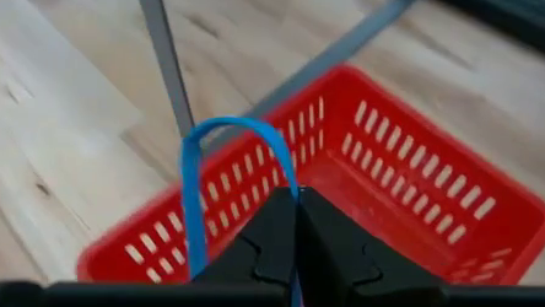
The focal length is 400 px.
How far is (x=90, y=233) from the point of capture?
21.1 cm

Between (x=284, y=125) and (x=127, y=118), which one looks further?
(x=127, y=118)

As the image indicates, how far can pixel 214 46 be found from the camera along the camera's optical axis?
286mm

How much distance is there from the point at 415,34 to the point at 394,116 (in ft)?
0.435

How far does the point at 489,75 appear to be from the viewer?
27.4 centimetres

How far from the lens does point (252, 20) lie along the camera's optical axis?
30.0cm

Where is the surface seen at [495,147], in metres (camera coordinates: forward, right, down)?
(0.244, 0.133, -0.004)

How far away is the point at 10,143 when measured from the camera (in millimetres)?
240

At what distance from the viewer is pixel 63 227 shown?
8.38 inches

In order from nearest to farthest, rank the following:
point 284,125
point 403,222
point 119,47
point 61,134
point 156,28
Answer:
1. point 156,28
2. point 284,125
3. point 403,222
4. point 61,134
5. point 119,47

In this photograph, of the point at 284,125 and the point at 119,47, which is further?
the point at 119,47

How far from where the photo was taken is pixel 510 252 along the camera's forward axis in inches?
6.44

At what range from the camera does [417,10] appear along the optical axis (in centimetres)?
30.8

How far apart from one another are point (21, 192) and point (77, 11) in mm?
158

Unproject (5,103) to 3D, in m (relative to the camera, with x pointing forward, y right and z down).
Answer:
(0.256, -0.179, -0.033)

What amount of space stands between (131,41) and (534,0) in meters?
0.297

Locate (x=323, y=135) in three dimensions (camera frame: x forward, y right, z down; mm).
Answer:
(222, 28, -10)

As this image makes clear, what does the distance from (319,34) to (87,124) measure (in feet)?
0.569

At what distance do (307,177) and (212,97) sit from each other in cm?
8.4

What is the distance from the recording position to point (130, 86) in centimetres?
26.5

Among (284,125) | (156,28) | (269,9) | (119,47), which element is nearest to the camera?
(156,28)

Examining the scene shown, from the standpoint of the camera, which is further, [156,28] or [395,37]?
[395,37]

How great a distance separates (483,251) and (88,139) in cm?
22.2
